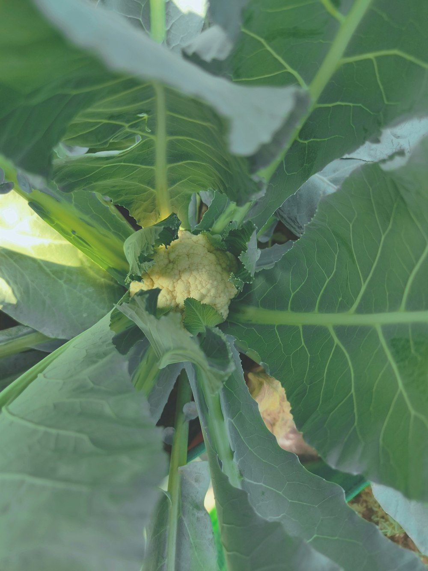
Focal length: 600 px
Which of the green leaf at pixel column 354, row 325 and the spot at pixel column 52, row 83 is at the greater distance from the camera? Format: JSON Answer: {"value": "green leaf at pixel column 354, row 325"}
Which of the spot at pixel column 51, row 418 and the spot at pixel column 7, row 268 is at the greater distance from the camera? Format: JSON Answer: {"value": "spot at pixel column 7, row 268"}
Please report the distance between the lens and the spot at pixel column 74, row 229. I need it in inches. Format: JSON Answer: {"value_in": 22.3}
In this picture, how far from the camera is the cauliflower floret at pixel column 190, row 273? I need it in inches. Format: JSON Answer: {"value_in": 21.0}
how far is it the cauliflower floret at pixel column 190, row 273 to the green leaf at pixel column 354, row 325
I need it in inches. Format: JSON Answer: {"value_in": 5.9}
